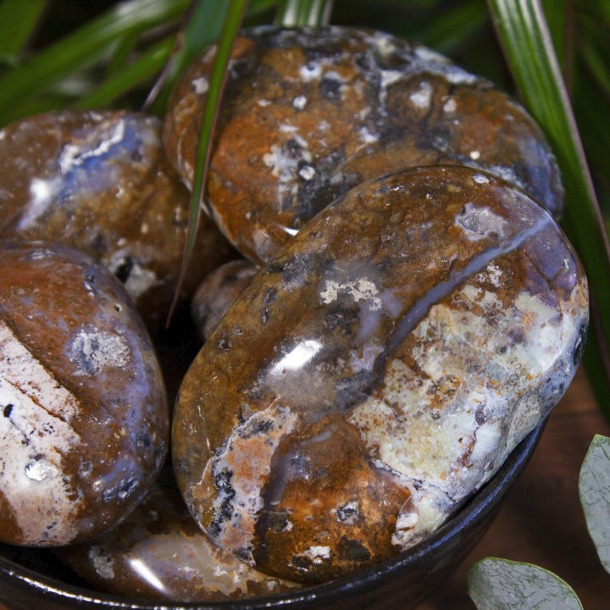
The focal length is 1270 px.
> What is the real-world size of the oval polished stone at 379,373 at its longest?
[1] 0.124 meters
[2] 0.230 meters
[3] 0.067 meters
3
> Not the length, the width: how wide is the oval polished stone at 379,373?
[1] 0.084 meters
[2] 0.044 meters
2
